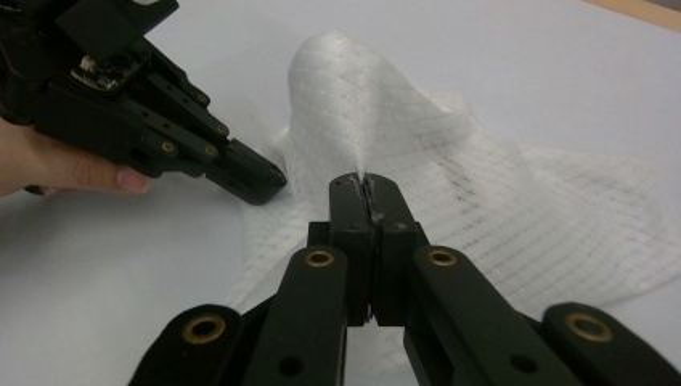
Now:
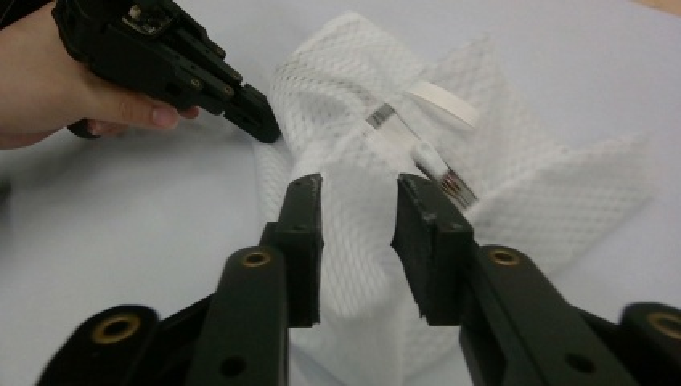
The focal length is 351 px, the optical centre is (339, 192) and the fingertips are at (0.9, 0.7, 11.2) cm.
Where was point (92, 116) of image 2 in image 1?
[39, 182]
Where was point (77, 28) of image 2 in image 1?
[9, 86]
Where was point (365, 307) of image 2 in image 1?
out of view
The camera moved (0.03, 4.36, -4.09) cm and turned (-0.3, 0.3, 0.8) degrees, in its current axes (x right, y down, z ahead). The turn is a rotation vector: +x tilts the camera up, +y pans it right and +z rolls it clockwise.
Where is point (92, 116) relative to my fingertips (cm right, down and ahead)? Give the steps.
In image 1: (39, 182)
Lens distortion: small
With the camera's turn undone = (39, 182) rotated by (0.3, -0.3, -0.8) degrees = (36, 184)
Shift in y = 184 - 116 = 68 px
Pixels from centre = 184 - 192 = -8 px
Depth = (focal length · move down - pixels from centre · move ahead) / shift = (351 · 4.36 - (-8) · (-4.09)) / 68 = (1530.36 - 32.72) / 68 = 1497.64 / 68 = 22.0 cm
Right of the camera ≈ -15.7 cm
Down from the camera ≈ -4.8 cm
From the fingertips = (right, down, depth) - fingertips = (-15.7, -4.8, 22.0) - (0.9, 0.7, 11.2) = (-16.6, -5.5, 10.8) cm
Between the fingers? no
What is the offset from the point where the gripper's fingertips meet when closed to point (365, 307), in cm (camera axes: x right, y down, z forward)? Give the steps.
In image 1: out of view, so can't triangulate
Depth by eye ≈ 17.8 cm
Right of the camera = (x - centre x) · depth / focal length = (365 - 339) · 17.8 / 351 = 1.3 cm
Down from the camera = (y - centre y) · depth / focal length = (307 - 192) · 17.8 / 351 = 5.8 cm
From the fingertips = (right, down, depth) - fingertips = (1.3, 5.8, 17.8) - (0.9, 0.7, 11.2) = (0.4, 5.1, 6.6) cm
Between the fingers? no
